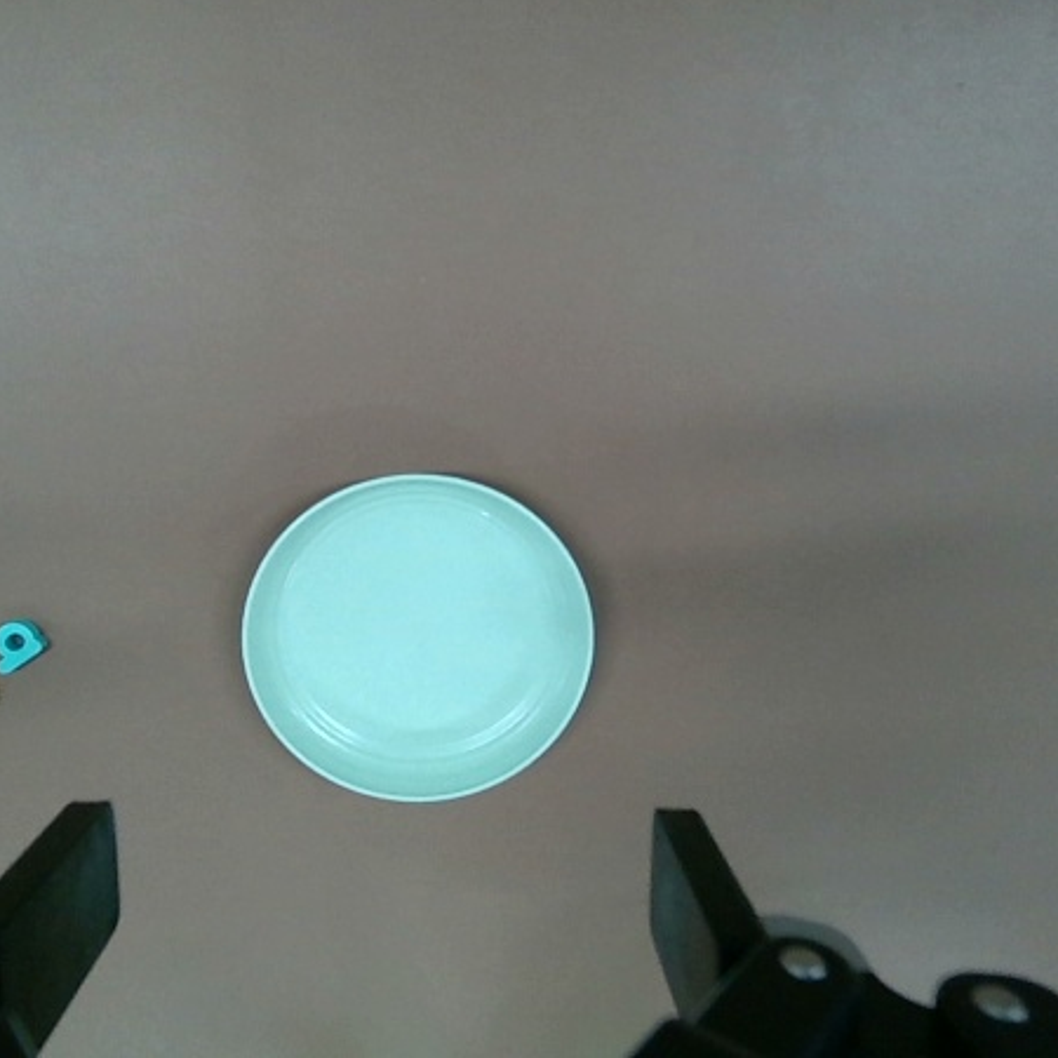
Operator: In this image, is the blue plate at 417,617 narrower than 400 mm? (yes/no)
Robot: Yes.
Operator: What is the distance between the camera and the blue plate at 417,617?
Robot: 531 mm.
